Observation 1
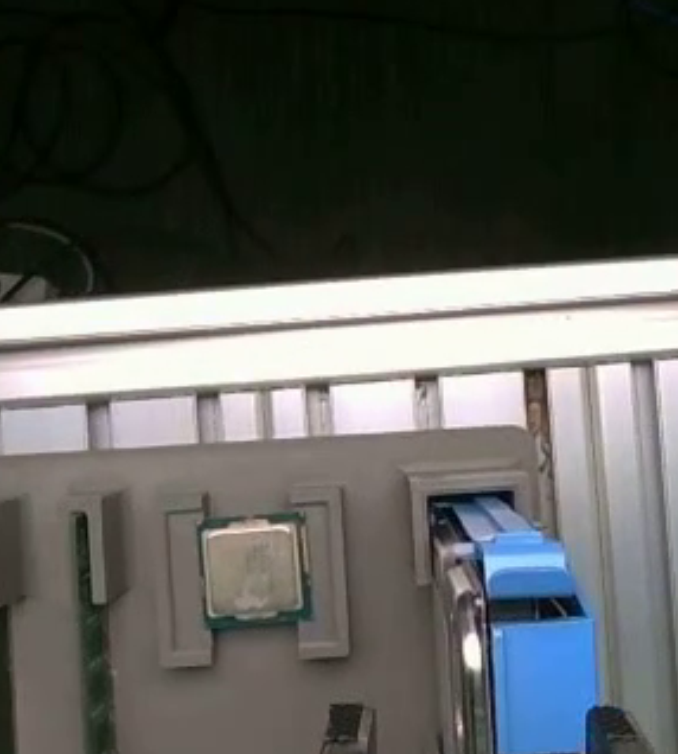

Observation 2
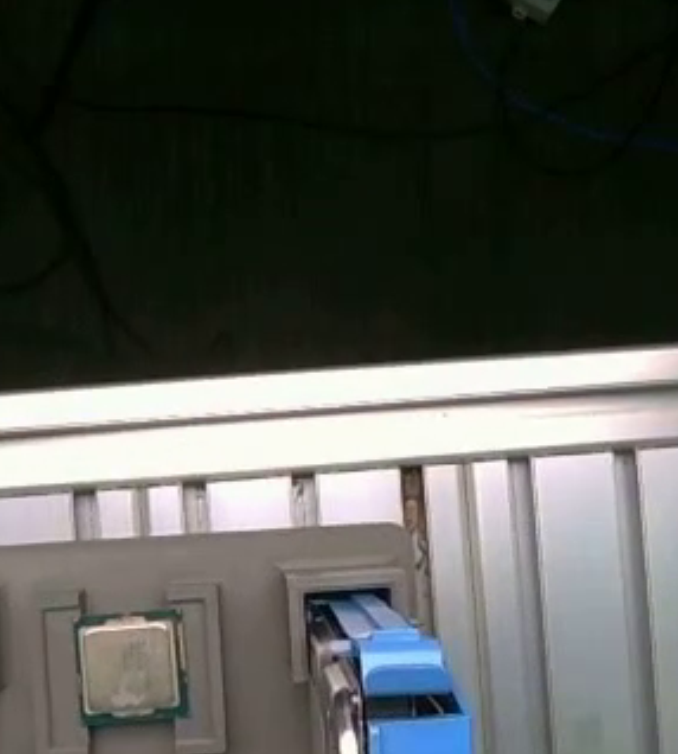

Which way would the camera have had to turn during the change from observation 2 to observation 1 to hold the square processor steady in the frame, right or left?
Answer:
Right.
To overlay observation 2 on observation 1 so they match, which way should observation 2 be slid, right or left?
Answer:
Right.
